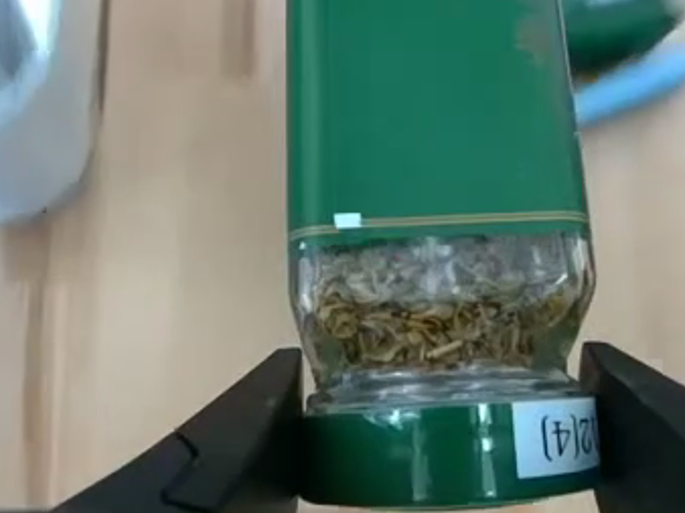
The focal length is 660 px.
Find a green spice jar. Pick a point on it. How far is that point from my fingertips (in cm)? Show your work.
Where the fingertips would meet: pixel (437, 374), depth ≈ 11.0 cm
Green spice jar: pixel (436, 130), depth ≈ 9.0 cm
Ahead = object depth - fingertip depth = 9.0 - 11.0 = -2.0 cm
Right of the fingertips ≈ -0.2 cm
Down from the fingertips ≈ -3.7 cm
Straight-line distance = sqrt(ahead^2 + right^2 + down^2) = sqrt((-2.0)^2 + (-0.2)^2 + (-3.7)^2) = 4.2 cm
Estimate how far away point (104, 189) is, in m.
0.185
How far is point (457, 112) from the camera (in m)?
0.091
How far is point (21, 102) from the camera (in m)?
0.108
